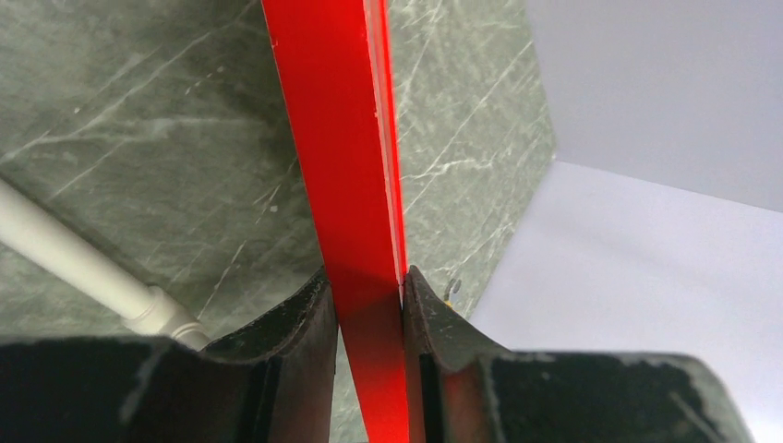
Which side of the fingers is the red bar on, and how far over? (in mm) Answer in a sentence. Taken left-right from the claw, the red bar is located 7 millimeters to the left.
